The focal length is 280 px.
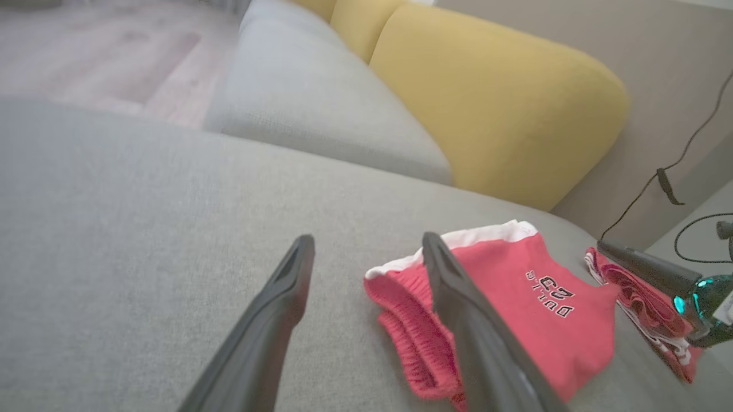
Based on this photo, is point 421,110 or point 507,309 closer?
point 507,309

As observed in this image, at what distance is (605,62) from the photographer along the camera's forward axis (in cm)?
75.8

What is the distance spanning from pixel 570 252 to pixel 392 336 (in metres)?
0.433

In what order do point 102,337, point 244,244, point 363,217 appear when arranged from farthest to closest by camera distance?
point 363,217 > point 244,244 > point 102,337

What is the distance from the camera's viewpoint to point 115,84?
100.3 centimetres

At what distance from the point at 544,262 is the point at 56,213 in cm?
46.7

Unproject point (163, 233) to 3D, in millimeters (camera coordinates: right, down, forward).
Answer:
(-144, 11, 195)

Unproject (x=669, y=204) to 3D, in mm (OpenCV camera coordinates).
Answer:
(717, -32, 627)

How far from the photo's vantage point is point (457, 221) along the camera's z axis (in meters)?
0.378

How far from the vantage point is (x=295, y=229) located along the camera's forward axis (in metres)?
0.246

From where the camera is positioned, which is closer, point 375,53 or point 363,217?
point 363,217

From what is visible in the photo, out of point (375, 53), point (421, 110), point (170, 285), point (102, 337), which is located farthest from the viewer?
point (375, 53)

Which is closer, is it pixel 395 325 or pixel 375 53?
pixel 395 325

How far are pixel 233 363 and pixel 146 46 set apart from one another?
1910 millimetres

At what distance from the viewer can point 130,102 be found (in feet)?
3.154

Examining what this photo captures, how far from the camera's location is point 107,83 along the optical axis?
3.249ft

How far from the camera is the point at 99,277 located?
157 millimetres

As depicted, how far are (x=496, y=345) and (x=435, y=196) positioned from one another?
1.228ft

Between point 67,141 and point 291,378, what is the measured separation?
28.0 centimetres

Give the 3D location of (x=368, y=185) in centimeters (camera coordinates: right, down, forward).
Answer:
(0.3, -4.3, 36.5)

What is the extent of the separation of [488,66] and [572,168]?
34.3 centimetres

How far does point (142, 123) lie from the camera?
29.1 cm

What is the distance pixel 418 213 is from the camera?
35.3 centimetres
